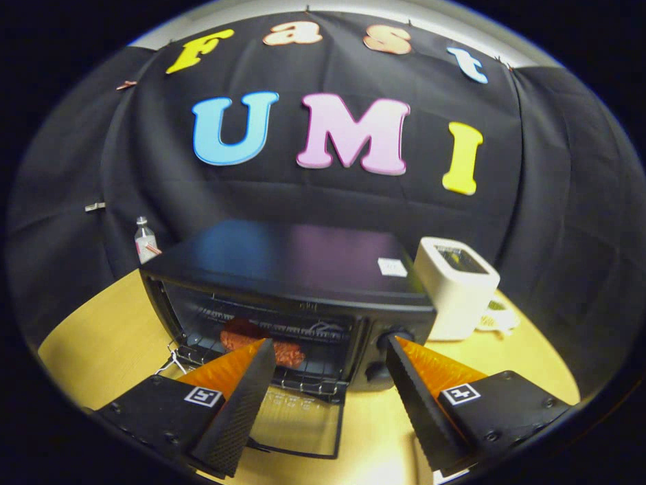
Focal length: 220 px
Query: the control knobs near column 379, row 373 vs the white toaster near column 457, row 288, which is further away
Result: the white toaster
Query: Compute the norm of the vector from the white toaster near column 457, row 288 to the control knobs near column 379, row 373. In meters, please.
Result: 0.208 m
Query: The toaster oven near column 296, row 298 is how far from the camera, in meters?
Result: 0.190 m
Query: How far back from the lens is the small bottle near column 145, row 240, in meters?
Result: 0.475 m
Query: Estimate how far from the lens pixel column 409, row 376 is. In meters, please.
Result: 0.086 m
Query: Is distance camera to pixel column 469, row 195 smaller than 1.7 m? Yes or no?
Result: yes
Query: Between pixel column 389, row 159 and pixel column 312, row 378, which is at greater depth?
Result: pixel column 389, row 159
